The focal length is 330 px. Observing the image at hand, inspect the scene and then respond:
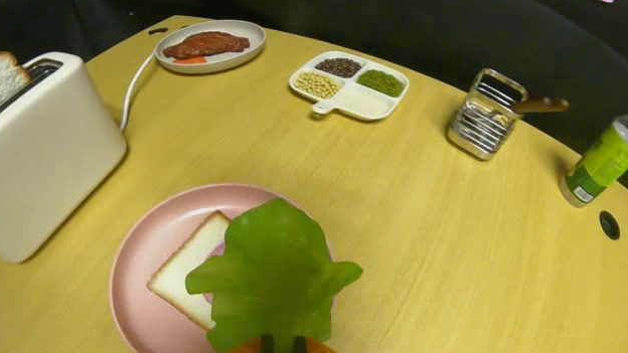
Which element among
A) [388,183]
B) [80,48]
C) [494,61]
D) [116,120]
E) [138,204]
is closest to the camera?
[138,204]

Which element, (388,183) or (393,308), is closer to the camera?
(393,308)

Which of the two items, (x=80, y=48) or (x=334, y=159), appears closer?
(x=334, y=159)

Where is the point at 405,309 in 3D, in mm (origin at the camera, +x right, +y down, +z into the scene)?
(87, 138, 273)

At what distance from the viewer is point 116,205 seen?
32.4 cm

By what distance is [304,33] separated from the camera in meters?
0.65

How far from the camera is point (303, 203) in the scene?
0.34m

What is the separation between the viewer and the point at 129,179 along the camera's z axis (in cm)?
34.9

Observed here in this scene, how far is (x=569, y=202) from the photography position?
37.8 centimetres

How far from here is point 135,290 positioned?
0.795 feet

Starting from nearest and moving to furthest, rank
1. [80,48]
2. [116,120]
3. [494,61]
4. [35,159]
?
[35,159], [116,120], [494,61], [80,48]

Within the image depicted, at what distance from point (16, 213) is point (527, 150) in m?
0.68

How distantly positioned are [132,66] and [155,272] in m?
0.47

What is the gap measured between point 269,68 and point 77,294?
1.527ft

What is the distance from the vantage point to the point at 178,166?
0.37m

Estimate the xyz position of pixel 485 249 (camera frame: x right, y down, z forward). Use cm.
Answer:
(19.1, 8.6, 32.0)

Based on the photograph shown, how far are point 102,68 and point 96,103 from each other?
345 mm

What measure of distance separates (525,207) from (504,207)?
38mm

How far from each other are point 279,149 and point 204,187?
119mm

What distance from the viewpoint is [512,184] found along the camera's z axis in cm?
39.0

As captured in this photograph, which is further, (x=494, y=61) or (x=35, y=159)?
(x=494, y=61)

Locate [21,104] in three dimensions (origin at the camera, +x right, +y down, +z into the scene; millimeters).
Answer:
(-251, -85, 197)

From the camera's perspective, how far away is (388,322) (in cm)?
26.5
